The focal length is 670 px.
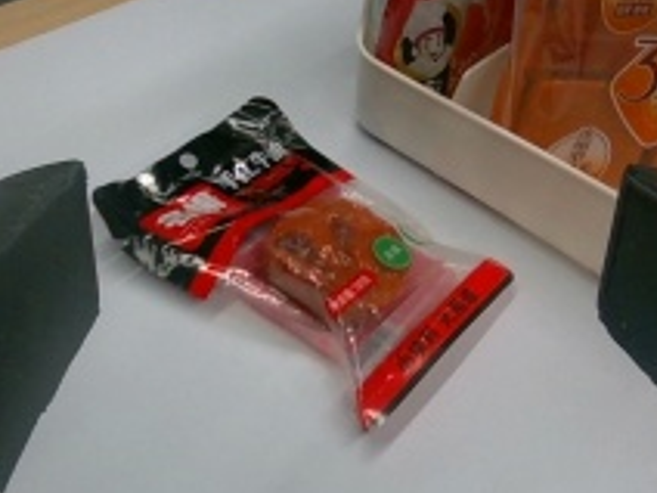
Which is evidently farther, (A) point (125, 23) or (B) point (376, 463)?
(A) point (125, 23)

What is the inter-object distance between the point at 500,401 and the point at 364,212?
0.096 m

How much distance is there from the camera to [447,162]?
332 millimetres

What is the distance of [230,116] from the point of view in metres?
0.333

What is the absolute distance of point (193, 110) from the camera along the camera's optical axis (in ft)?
1.180

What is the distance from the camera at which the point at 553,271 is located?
12.44 inches

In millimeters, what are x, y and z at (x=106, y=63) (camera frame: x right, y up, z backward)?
(-128, 105, -379)

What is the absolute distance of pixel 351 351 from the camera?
0.248 metres

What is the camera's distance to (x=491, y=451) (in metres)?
0.249

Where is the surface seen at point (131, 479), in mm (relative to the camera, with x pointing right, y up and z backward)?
(-65, -77, -221)

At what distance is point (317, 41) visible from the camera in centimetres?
42.6

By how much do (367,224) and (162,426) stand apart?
0.117 metres

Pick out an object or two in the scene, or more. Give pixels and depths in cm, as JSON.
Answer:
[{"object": "packet", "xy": [311, 252], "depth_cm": 27.2}]

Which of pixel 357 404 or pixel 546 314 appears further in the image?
pixel 546 314

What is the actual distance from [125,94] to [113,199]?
10.8 centimetres

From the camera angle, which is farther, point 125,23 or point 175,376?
point 125,23

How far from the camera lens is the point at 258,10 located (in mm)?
446

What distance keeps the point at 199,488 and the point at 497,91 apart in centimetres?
21.8
